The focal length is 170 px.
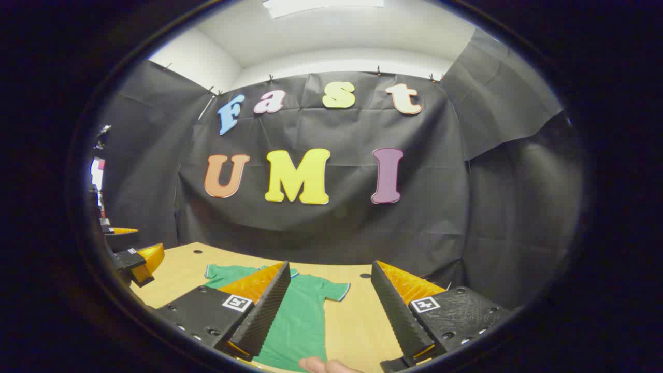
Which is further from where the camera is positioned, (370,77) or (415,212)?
(370,77)

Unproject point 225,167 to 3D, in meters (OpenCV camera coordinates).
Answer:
(-0.678, -0.171, 0.867)

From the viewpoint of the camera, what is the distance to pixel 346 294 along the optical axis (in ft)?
1.574

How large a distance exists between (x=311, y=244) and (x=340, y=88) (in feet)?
3.570

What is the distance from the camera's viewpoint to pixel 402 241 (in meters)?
0.758

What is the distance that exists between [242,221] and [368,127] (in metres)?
0.924

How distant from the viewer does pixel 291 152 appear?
0.856m

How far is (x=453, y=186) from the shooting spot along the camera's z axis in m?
0.694

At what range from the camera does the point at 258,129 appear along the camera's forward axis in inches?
35.63

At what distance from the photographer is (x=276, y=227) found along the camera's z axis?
81.8 centimetres

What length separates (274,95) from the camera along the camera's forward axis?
3.078ft

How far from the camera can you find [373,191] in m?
0.789

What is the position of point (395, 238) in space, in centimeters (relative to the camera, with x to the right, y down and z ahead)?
(31.8, 27.3, 77.5)

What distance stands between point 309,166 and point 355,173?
23.7cm

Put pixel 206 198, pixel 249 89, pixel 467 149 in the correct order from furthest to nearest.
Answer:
pixel 249 89 > pixel 206 198 > pixel 467 149

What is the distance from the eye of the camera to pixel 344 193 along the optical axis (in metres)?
0.794

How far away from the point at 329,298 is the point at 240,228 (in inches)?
25.84

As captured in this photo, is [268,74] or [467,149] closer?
[467,149]

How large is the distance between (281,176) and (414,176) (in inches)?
27.30

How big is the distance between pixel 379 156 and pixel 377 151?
0.121ft

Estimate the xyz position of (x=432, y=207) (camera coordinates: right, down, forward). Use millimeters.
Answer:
(495, 93, 719)

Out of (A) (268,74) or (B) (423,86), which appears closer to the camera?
(B) (423,86)

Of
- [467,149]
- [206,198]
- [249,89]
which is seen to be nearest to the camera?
[467,149]
